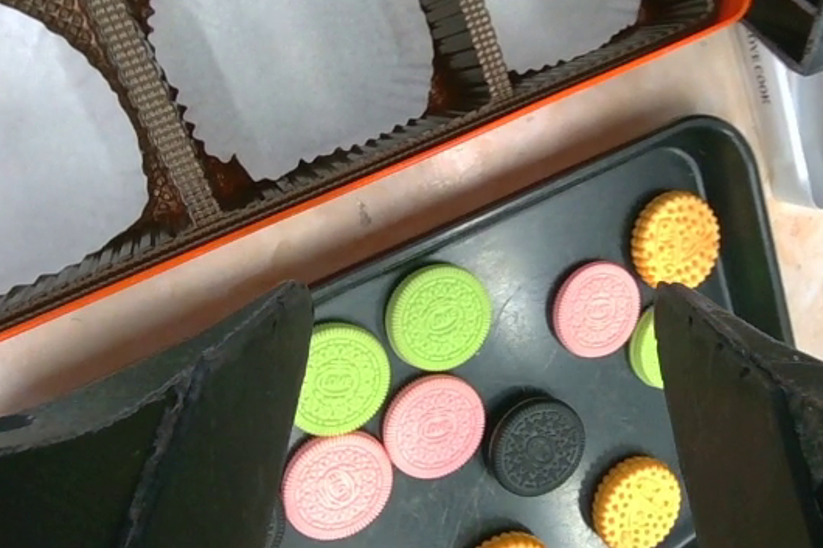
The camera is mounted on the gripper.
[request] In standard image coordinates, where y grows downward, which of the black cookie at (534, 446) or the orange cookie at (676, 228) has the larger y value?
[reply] The black cookie.
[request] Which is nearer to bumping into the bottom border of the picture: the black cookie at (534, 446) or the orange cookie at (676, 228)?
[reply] The black cookie.
